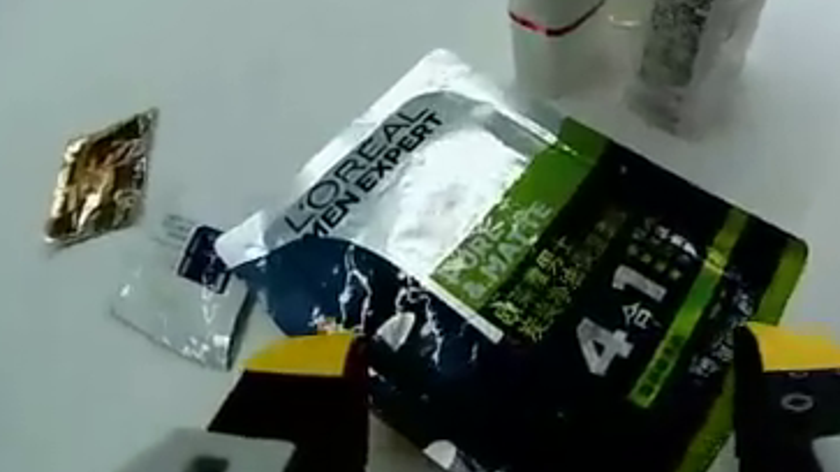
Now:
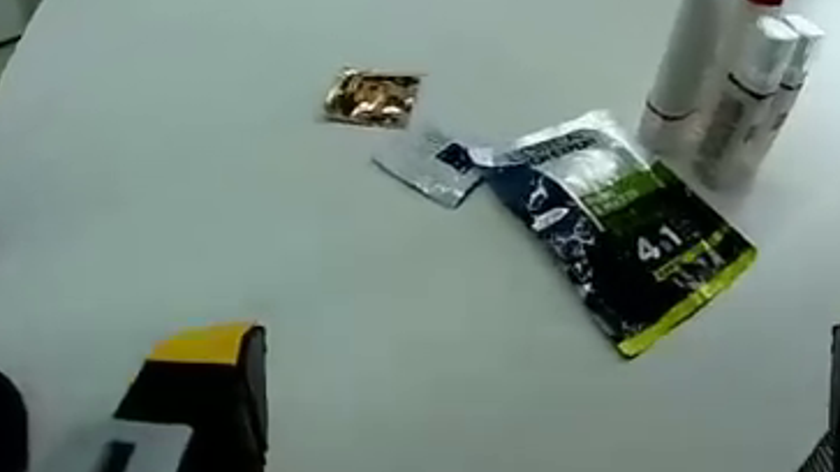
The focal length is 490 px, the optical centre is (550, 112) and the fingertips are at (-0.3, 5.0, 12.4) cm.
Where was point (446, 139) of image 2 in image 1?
[190, 224]
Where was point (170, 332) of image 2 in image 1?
out of view
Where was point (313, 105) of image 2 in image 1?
[39, 228]
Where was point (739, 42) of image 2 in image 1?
out of view
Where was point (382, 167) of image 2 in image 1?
[117, 315]
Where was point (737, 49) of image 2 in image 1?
out of view
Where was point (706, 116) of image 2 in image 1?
[635, 4]
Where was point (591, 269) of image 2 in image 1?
[495, 447]
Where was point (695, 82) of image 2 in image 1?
out of view
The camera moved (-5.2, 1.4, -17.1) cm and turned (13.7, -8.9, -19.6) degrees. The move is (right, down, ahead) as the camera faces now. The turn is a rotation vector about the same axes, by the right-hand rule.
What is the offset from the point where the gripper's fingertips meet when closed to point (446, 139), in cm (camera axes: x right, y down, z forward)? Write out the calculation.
Match in image 1: (190, 224)
Lens distortion: too large to triangulate
Depth ≈ 32.5 cm
Right of the camera = (x - centre x) · depth / focal length = (446 - 550) · 32.5 / 490 = -6.9 cm
Down from the camera = (y - centre y) · depth / focal length = (139 - 112) · 32.5 / 490 = 1.8 cm
Offset = (right, down, depth) - fingertips = (-6.9, 1.8, 32.5) - (-0.3, 5.0, 12.4) = (-6.6, -3.2, 20.1) cm
If I closed now, would that point be between the fingertips? no
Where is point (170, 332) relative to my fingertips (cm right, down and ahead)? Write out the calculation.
Match in image 1: out of view, so can't triangulate
Depth ≈ 17.0 cm
Right of the camera ≈ -19.0 cm
Down from the camera ≈ 11.0 cm
Offset = (right, down, depth) - fingertips = (-19.0, 11.0, 17.0) - (-0.3, 5.0, 12.4) = (-18.7, 6.0, 4.6) cm
If I closed now, would that point be between the fingertips? no
